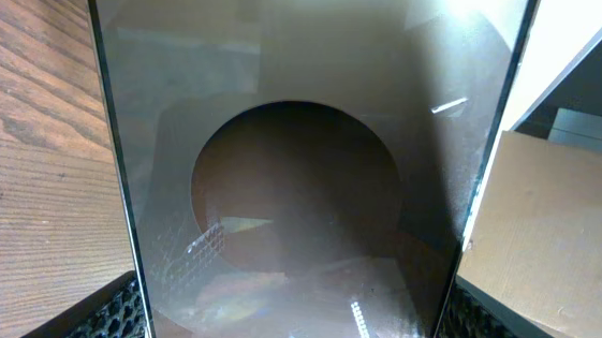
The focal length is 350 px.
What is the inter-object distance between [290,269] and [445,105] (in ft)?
0.182

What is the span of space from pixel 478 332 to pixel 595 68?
793 millimetres

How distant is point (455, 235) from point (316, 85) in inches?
2.02

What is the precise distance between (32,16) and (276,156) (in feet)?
0.685

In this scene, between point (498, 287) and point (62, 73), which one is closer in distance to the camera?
point (62, 73)

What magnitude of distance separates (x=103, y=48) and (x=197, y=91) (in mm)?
20

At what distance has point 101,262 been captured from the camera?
305 millimetres

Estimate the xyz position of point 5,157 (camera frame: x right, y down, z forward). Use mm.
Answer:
(-182, -7, 209)

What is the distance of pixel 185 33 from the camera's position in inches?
2.74

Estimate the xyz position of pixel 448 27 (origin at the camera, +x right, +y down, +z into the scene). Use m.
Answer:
(0.029, -0.028, 0.070)

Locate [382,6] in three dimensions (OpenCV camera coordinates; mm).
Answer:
(16, -32, 68)

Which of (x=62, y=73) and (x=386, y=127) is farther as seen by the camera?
(x=62, y=73)

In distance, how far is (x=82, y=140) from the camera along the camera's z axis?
0.250m

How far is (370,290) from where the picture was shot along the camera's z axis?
9.5 centimetres

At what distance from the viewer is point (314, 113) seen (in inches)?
2.99

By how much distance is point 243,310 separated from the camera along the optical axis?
0.319 ft

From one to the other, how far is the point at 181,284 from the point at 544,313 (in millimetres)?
933

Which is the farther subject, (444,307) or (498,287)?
(498,287)

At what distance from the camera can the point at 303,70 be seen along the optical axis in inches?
2.86

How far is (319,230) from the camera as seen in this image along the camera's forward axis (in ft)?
0.287

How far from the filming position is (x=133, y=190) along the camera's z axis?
0.083 m

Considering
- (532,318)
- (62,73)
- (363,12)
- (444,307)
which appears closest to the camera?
(363,12)

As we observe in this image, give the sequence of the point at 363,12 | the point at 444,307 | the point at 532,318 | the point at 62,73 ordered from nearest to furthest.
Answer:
the point at 363,12 → the point at 444,307 → the point at 62,73 → the point at 532,318
